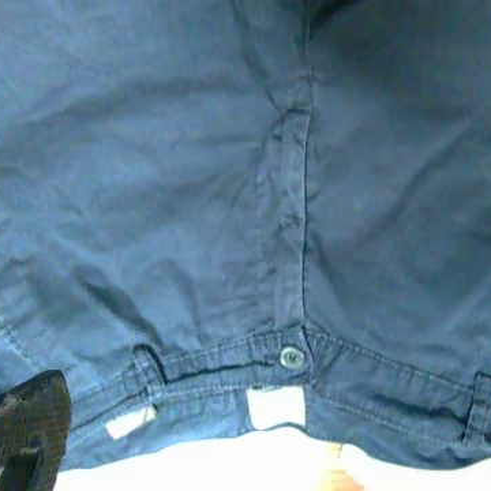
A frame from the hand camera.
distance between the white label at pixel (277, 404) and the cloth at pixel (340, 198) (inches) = 5.7
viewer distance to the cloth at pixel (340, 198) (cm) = 26.1
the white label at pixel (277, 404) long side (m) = 0.038
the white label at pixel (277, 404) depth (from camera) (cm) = 29.6
